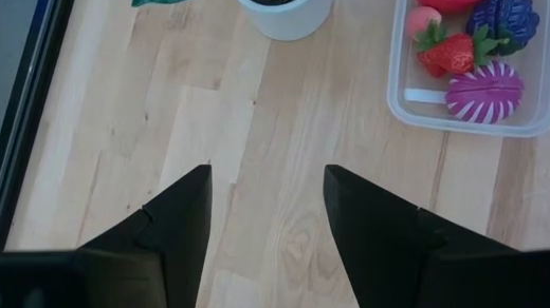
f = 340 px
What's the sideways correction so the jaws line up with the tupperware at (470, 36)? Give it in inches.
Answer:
Right 7.3 in
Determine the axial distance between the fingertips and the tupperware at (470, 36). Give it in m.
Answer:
0.200 m
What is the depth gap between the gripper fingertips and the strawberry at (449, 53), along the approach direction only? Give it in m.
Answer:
0.193 m
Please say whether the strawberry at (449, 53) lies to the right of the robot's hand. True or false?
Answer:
True
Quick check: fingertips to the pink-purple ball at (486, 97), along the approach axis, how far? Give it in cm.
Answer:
17.3 cm
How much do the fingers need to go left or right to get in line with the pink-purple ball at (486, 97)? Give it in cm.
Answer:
Right 19.2 cm
